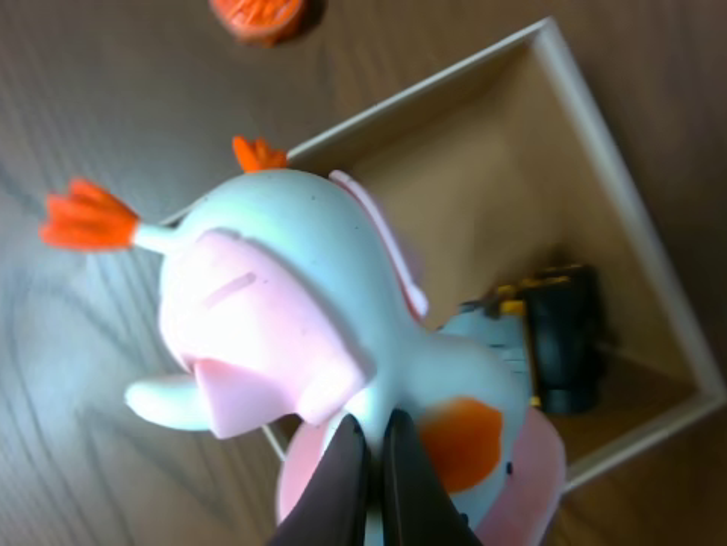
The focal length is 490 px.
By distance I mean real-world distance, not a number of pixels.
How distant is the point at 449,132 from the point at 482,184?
About 3.8 centimetres

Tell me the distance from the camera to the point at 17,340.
About 30.5 centimetres

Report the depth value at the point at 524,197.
About 30.6 centimetres

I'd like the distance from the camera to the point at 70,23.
About 29.4 centimetres

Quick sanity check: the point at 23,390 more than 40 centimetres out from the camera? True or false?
False

